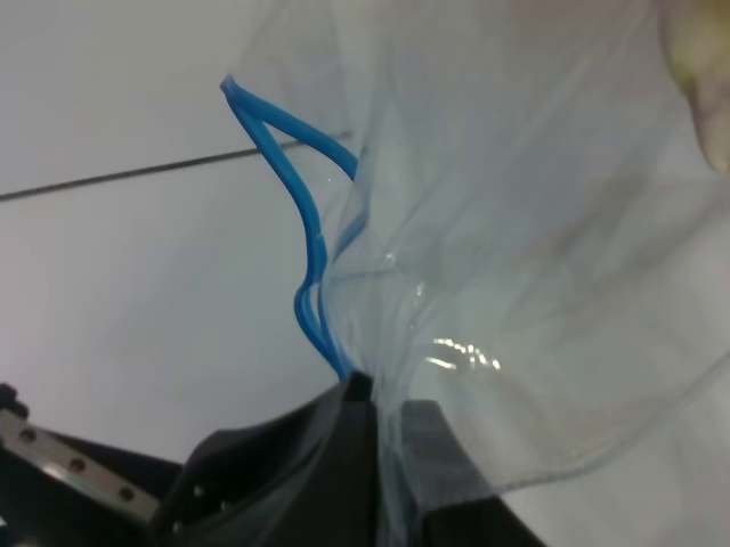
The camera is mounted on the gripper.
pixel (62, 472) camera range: 94 mm
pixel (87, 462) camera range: 98 mm
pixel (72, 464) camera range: 96 mm
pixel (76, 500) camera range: 92 mm
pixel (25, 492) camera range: 89 mm
